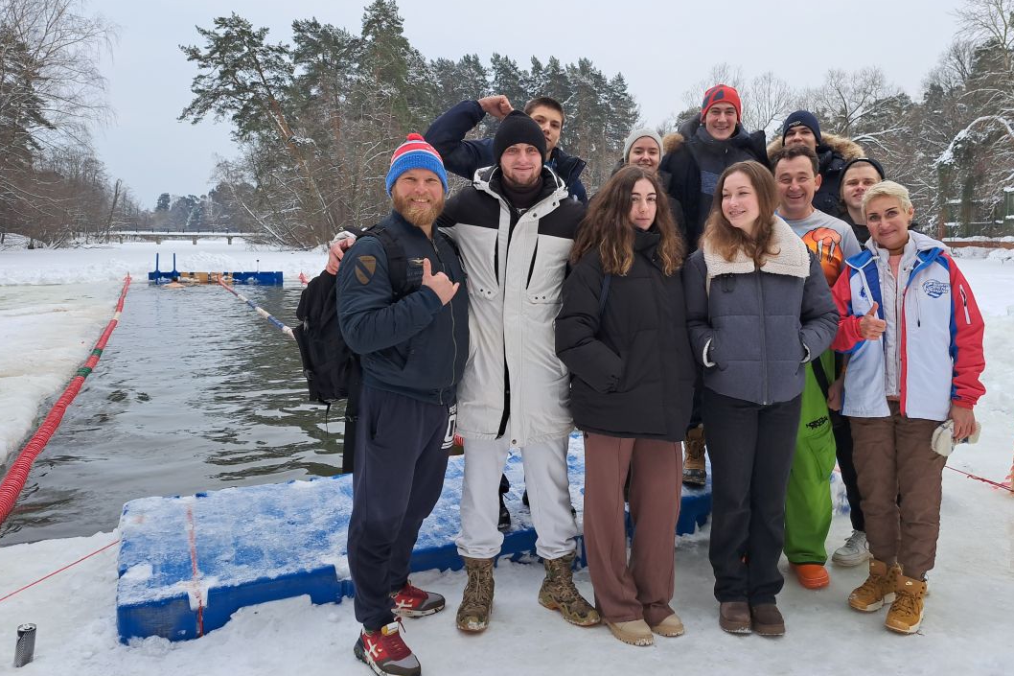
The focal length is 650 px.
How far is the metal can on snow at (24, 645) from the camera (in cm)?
255.9
